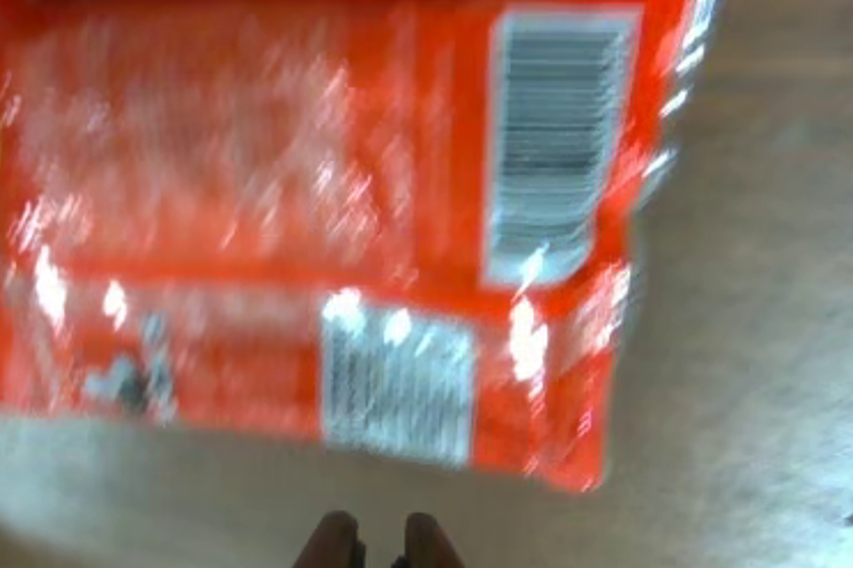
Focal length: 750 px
If the barcode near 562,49 got shoved toward the packet near 313,180, would it move to the right from the camera's view?
no
If you covered the right half of this photo with your hand, would most of the barcode still be visible?
no
